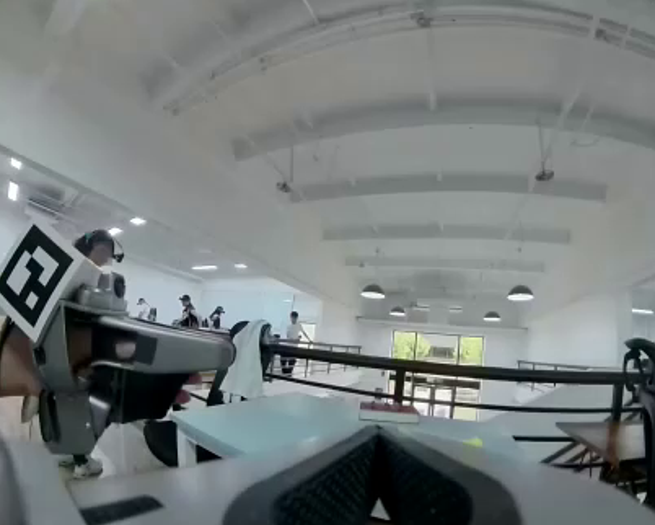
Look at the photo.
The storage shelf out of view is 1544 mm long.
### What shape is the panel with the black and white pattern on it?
The patterned panel is square.

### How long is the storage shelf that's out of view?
The storage shelf is 1544 mm long.

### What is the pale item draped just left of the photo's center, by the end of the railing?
A white cloth or towel

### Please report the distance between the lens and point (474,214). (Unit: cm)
About 421 centimeters.

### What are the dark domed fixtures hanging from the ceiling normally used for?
They are normally used to light the room.

